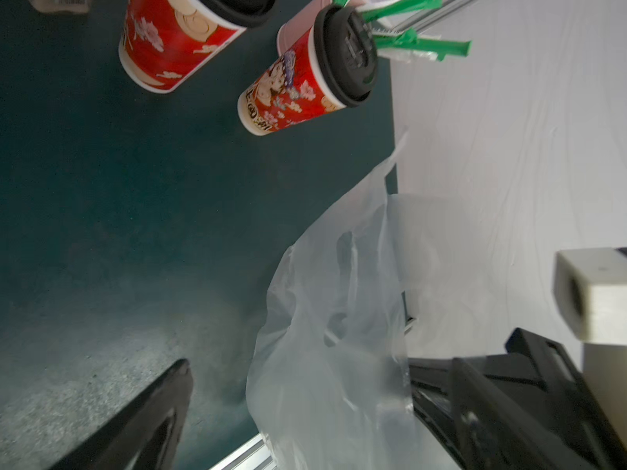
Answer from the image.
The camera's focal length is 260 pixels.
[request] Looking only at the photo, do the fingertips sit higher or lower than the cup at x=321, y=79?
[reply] lower
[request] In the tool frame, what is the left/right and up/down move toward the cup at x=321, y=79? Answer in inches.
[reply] 0.1 in to the right, 3.7 in up
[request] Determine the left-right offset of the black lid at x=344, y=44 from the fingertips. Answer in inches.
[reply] 0.9 in to the right
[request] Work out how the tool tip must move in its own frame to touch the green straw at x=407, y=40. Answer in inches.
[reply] 3.9 in to the right, 5.2 in up, 11.5 in forward
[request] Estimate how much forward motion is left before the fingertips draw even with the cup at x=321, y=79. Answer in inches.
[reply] 8.3 in
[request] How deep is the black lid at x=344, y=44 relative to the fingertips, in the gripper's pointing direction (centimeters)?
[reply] 21.4 cm
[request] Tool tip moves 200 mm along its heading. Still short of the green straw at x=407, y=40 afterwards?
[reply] yes
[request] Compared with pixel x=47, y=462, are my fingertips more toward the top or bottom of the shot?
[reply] top
